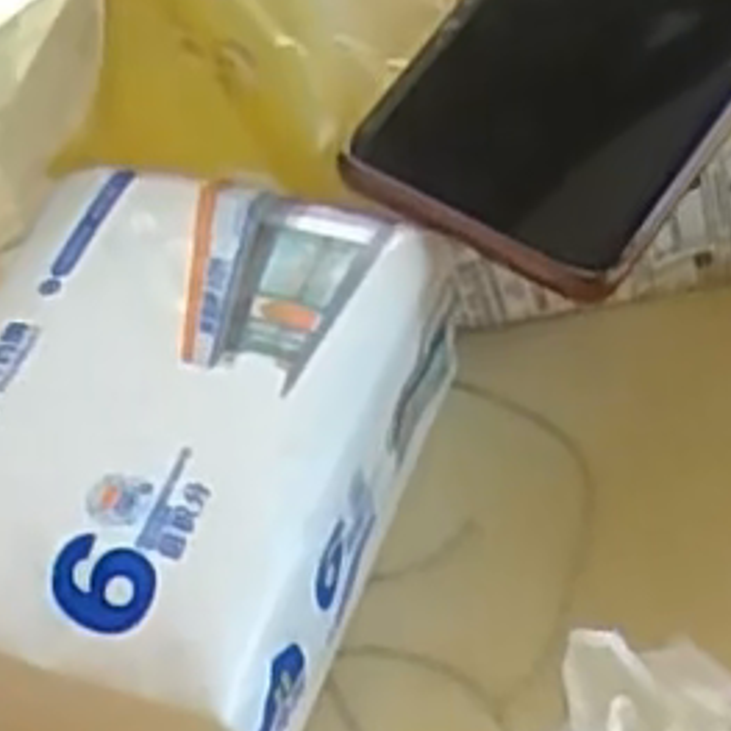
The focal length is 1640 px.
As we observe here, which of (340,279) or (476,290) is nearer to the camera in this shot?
(340,279)

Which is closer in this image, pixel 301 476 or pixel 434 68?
pixel 301 476

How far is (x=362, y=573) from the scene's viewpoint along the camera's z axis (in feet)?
1.181

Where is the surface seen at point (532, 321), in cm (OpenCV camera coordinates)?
(4.2, -1.1, 41.2)

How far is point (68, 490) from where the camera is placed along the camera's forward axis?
32.7cm

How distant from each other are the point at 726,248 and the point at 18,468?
0.607 ft

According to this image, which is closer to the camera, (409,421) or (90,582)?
(90,582)

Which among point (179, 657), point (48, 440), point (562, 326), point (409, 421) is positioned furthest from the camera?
point (562, 326)

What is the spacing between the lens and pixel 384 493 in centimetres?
36.6

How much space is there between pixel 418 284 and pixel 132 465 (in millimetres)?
76

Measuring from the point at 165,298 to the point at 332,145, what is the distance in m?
0.060

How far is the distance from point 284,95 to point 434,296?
0.060 meters

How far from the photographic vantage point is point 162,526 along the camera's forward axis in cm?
31.8

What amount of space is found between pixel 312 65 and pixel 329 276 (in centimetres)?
5.7

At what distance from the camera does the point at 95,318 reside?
0.354 m

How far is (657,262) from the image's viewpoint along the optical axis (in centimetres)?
40.5

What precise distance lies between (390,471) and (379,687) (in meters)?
0.048

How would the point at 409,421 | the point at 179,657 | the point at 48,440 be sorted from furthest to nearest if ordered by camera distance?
the point at 409,421, the point at 48,440, the point at 179,657

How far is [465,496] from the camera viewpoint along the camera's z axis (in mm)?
385

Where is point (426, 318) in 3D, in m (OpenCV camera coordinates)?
(0.014, -0.011, 0.366)

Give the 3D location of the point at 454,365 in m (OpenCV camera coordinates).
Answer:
(0.022, 0.000, 0.395)

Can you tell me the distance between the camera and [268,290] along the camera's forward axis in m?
0.353

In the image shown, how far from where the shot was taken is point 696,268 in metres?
0.413
